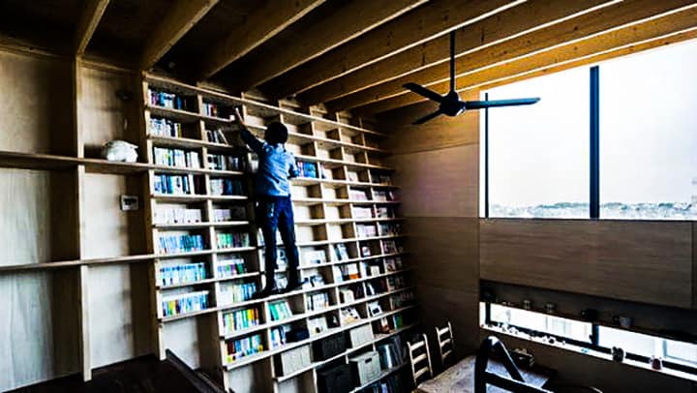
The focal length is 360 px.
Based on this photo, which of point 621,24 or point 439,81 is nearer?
point 621,24

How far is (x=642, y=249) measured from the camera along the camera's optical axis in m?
3.24

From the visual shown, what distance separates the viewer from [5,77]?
2.46 m

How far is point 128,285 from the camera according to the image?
2859mm

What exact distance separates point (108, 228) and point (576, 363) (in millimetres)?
4405

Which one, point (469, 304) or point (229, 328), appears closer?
point (229, 328)

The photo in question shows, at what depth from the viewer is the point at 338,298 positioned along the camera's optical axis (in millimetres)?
4086

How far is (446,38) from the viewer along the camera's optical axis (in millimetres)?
3064

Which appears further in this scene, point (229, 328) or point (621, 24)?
point (229, 328)

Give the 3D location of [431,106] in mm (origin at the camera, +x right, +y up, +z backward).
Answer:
(1093, 1183, -4777)

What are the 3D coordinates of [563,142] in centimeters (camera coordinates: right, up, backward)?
(227, 57, -382)

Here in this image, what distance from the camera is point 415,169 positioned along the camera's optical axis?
4988 mm

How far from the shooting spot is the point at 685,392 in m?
2.97

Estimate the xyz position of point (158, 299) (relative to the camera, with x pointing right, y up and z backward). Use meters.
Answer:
(-1.48, -0.80, -2.81)

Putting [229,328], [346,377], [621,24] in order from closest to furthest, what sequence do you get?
[621,24], [229,328], [346,377]

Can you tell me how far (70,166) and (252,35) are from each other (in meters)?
1.61

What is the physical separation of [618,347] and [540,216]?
140 centimetres

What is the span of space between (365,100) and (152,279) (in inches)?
114

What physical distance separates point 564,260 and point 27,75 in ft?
15.9

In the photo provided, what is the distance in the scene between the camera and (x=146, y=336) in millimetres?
2906

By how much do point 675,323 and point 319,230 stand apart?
11.2ft

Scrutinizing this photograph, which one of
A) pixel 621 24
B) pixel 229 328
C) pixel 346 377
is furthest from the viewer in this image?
pixel 346 377

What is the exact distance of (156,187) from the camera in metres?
2.92
